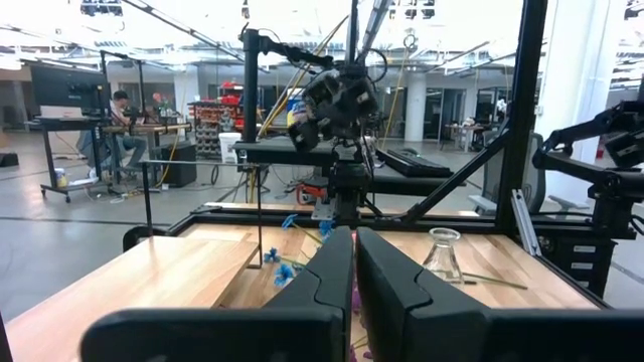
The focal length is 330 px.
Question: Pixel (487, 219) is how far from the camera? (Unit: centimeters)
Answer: 90.9 cm

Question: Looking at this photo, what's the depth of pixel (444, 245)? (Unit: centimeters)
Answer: 52.7 cm

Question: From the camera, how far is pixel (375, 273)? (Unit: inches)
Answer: 3.1 in

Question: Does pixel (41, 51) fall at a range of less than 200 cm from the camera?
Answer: no

